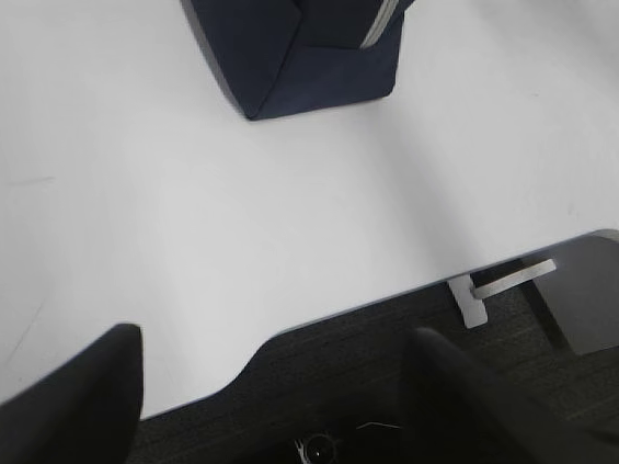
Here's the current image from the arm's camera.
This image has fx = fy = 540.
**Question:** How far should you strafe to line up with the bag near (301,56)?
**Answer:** Right: 19 mm.

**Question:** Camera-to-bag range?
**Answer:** 370 mm.

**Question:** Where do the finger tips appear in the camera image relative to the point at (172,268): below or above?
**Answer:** Below.

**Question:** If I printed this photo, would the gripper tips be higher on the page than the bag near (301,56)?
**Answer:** No.

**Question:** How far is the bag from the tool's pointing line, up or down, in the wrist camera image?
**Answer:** Up: 60 mm.

